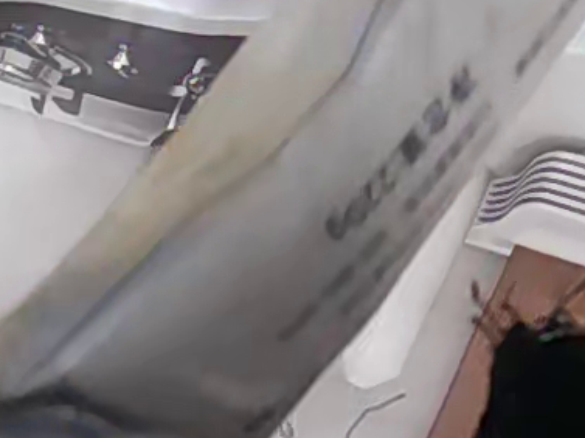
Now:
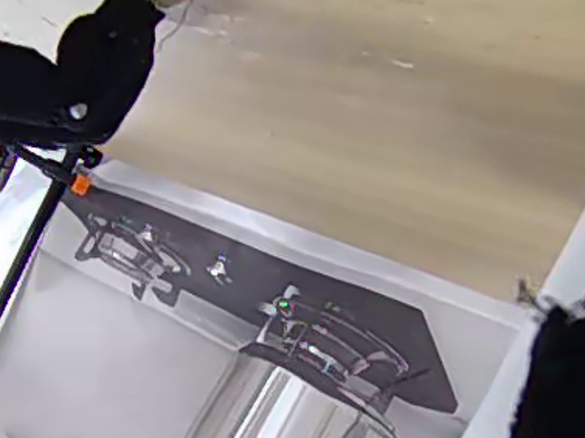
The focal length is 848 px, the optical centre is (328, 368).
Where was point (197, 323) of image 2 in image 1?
[104, 127]
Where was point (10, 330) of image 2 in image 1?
out of view
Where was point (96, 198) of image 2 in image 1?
out of view
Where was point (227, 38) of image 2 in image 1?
out of view
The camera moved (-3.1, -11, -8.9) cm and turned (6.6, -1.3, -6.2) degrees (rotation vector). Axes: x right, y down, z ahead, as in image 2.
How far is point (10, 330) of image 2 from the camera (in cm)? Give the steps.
Same point in image 1: out of view, so can't triangulate
Depth ≈ 116.6 cm
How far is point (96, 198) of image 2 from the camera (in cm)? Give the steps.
Same point in image 1: out of view, so can't triangulate
Depth ≈ 110.3 cm
